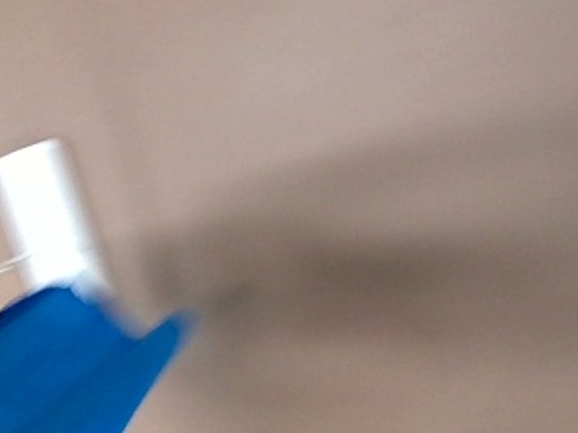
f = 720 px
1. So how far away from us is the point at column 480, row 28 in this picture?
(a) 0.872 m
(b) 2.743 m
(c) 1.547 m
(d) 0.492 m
d
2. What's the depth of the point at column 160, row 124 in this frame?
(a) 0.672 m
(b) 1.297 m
a
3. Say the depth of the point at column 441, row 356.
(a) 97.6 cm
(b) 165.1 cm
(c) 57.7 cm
c
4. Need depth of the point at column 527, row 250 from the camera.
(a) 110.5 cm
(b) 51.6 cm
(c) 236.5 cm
b
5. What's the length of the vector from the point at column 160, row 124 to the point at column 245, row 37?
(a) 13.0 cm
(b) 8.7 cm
a
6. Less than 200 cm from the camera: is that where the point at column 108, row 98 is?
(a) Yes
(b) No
a
